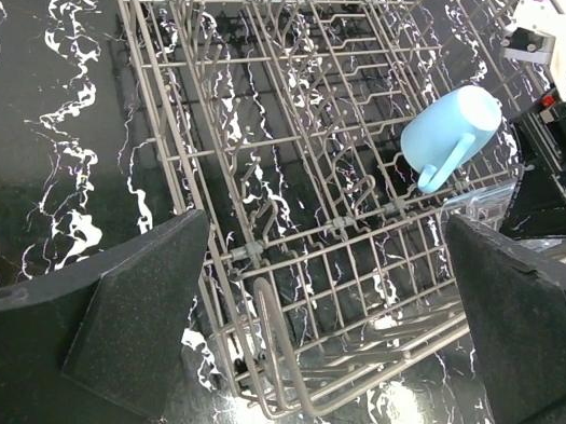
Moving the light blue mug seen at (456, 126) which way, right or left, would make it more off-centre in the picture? right
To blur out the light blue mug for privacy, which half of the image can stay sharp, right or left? left
